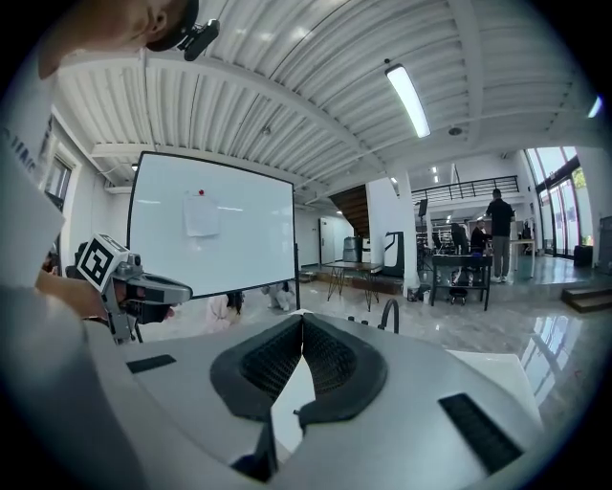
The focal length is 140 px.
(1) Depth to point (275, 267), please. In feet, please. Tell me briefly.
Solution: The camera is separated from point (275, 267) by 3.8 ft.
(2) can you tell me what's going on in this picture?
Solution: it's a fisheye view from a gripper in a bright indoor space, with a person holding another device on the left, a big whiteboard, and people near tables in the background.
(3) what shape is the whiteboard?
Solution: it's rectangular.
(4) Farther one, point (339, 313) or the point at (395, 306)? Use a full sentence.
Solution: Between the point at (395, 306) and point (339, 313), the one that lies farther from the camera is point (339, 313).
(5) please estimate depth for point (300, 117)
In feet, please. Tell me briefly.
Solution: The z-distance from the camera to point (300, 117) is 5.5 ft.
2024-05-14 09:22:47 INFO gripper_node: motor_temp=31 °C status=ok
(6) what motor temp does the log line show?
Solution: the motor temp is 31 °c.
(7) depth of point (407, 309)
In feet, please. Tell me briefly.
Solution: The camera sees point (407, 309) at a depth of 6.7 ft.
